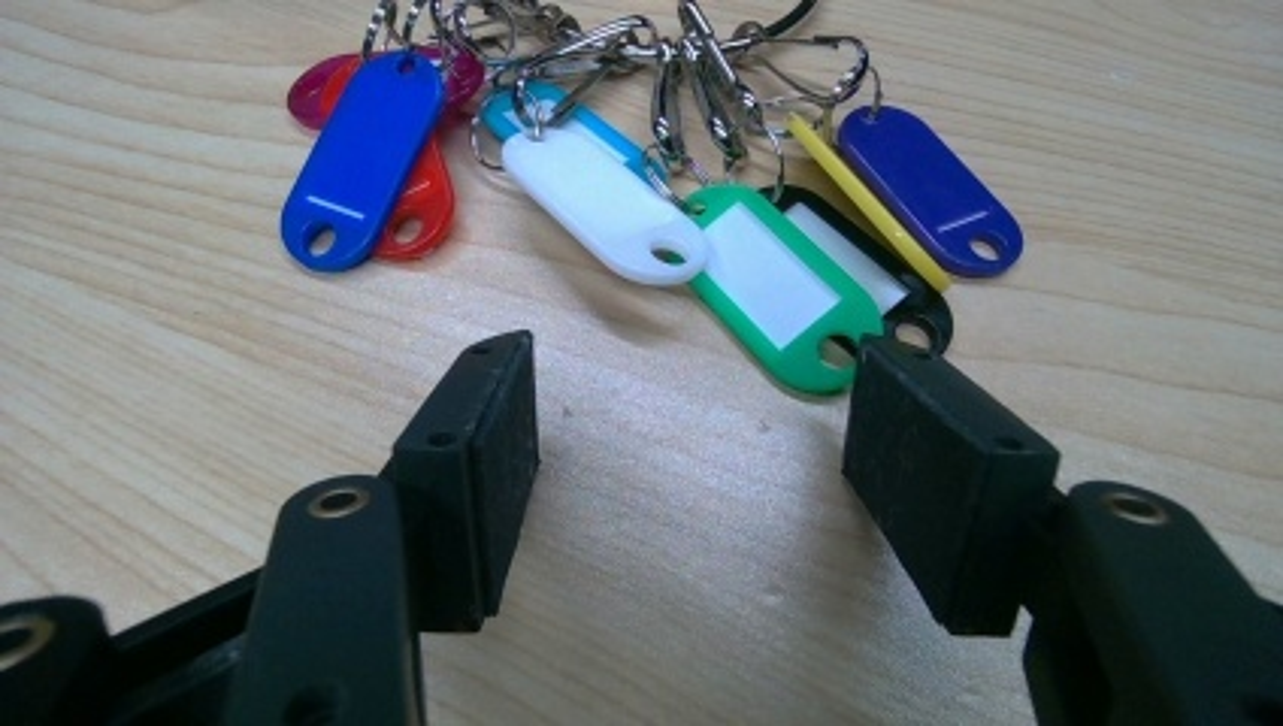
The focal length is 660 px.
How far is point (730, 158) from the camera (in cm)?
13.9
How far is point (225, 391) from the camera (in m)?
0.12
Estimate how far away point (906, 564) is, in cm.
8.0
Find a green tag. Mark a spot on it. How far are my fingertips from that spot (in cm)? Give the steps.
Where the fingertips would meet: pixel (692, 401), depth ≈ 11.2 cm
Green tag: pixel (791, 304), depth ≈ 11.7 cm
Forward = object depth - fingertip depth = 11.7 - 11.2 = 0.5 cm
Right of the fingertips ≈ 1.8 cm
Down from the fingertips ≈ -1.7 cm
Total distance = √(forward² + right² + down²) = √(0.5² + 1.8² + (-1.7)²) = 2.5 cm
